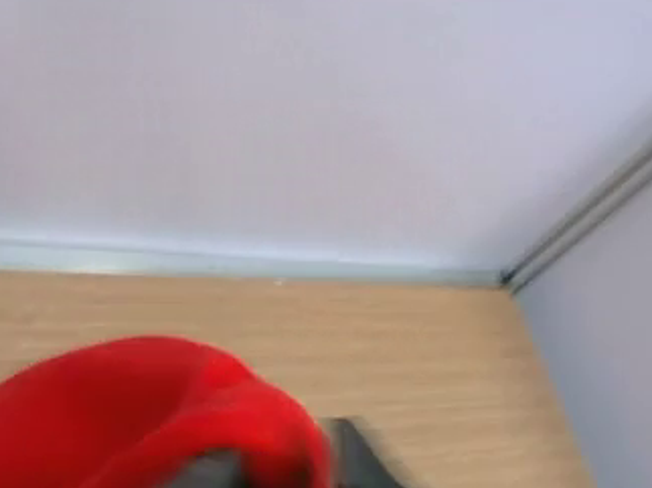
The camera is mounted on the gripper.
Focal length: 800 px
Point x=391, y=266 and point x=88, y=77 differ in depth, and the closer of them is point x=88, y=77.
Point x=525, y=486 and point x=578, y=333 differ in depth, and the closer of them is point x=525, y=486.
The range from the camera to point x=478, y=252 is 38.1 inches.
From the viewpoint of this photo, point x=537, y=444 is 34.3 inches away.
In this image, the depth of point x=557, y=199 is roughly 36.1 inches.
In the real scene, point x=525, y=486 and point x=391, y=266 are separated by 11.2 inches, point to point.
